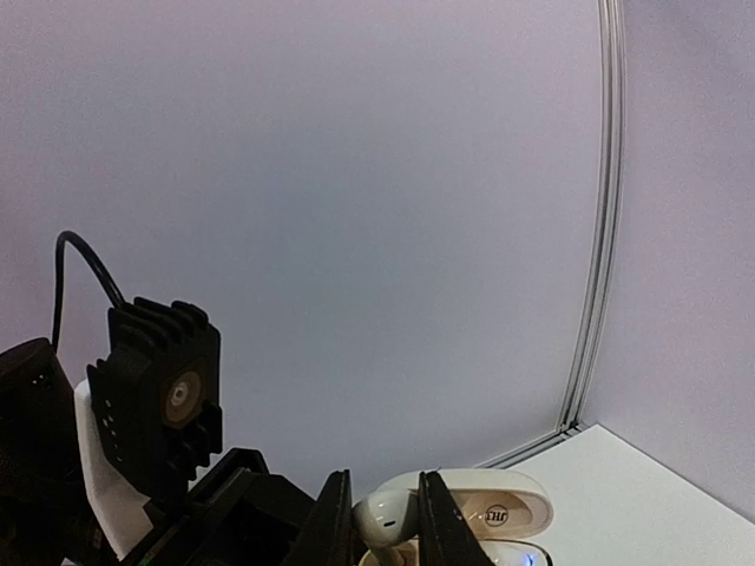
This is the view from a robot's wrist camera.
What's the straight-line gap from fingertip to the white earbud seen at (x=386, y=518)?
About 14 millimeters from the white earbud seen at (x=386, y=518).
